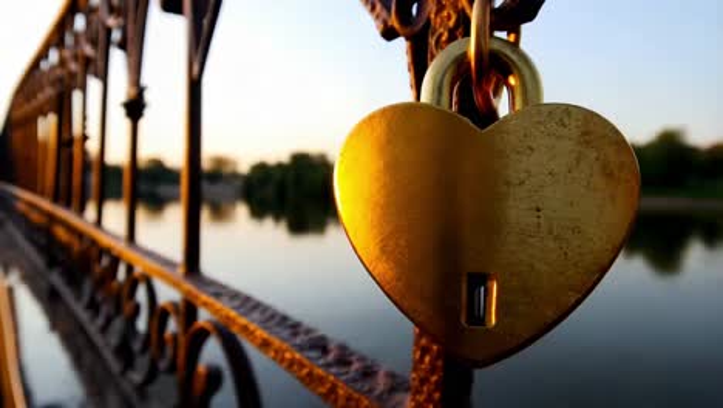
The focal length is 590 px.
**Depth reading at the heart-shaped padlock at 485,209? (Unit: millimeters)**
106

**What's the depth of the keyhole at 481,300 in this frame? (Unit: millimeters)**
106

**Where along the depth axis is the padlock shackle at 499,59, counting from the camera? (Unit: millimeters)**
114

